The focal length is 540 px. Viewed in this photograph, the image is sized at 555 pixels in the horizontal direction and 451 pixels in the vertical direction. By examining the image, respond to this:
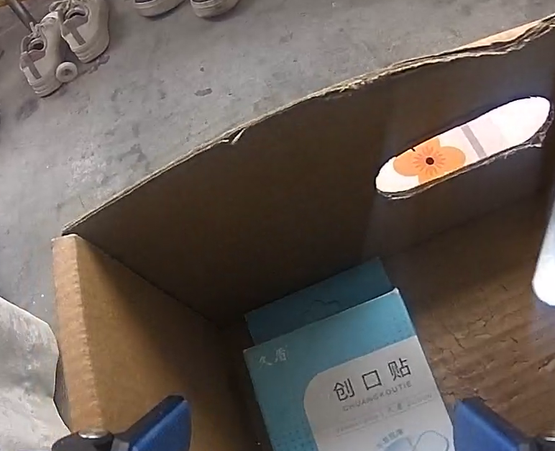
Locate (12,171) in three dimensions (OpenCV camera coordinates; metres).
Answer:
(-0.580, -0.128, 1.079)

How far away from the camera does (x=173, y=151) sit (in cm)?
94.7

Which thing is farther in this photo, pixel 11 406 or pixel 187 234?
pixel 11 406

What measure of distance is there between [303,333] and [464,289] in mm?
75

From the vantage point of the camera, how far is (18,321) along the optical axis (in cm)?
70.1

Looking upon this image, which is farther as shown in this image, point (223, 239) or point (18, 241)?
point (18, 241)

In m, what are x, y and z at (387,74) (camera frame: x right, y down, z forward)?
(0.034, -0.048, 0.162)

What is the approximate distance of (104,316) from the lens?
0.164m

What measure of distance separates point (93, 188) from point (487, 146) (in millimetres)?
873

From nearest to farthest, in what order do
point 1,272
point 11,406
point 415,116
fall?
point 415,116, point 11,406, point 1,272

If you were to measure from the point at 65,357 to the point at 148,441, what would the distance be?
59 mm

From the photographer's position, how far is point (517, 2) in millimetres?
885

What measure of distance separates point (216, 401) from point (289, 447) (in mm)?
35

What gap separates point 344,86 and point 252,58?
88.4cm

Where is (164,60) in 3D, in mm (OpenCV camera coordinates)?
(-240, -349, 1082)

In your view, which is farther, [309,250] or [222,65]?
[222,65]

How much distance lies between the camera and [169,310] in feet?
0.698

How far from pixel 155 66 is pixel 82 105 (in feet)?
0.597

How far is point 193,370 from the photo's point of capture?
20.6 centimetres

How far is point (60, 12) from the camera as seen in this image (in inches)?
45.37

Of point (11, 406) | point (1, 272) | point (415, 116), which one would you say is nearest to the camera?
point (415, 116)

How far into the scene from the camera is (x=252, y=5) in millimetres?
1080

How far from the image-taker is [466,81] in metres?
0.172
